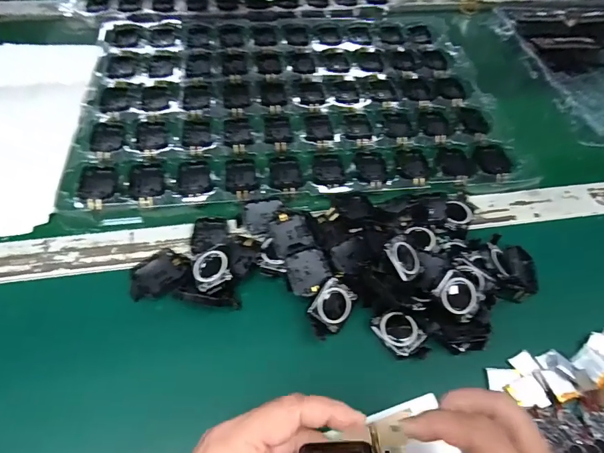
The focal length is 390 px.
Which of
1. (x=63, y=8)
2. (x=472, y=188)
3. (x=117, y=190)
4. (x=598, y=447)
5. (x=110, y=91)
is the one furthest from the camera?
(x=63, y=8)

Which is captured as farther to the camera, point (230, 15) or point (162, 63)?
point (230, 15)

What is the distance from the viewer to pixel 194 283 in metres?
0.322

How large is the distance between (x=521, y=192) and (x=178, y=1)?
54.1 cm

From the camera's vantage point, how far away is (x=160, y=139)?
42.2cm

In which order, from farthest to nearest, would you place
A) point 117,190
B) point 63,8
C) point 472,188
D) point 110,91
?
point 63,8, point 110,91, point 472,188, point 117,190

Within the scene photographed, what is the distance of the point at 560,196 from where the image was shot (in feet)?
1.387

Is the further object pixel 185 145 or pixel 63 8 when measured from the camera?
pixel 63 8

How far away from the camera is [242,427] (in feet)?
0.603

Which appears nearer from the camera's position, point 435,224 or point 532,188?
point 435,224

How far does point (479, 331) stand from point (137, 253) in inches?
11.72

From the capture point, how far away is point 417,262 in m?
0.326

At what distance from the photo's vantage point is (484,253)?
1.152ft

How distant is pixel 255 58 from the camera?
524 mm

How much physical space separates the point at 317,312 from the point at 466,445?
14.3 cm

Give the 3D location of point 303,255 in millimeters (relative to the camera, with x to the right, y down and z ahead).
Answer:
(1, 25, 333)

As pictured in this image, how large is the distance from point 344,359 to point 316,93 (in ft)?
1.052

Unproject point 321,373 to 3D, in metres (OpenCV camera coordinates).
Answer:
(0.016, 0.121, 0.320)

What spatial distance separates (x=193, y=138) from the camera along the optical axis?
0.426 meters

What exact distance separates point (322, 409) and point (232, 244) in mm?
185

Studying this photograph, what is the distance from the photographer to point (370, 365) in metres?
0.316

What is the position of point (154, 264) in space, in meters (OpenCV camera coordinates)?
(-0.127, 0.032, 0.334)

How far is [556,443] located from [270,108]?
409mm
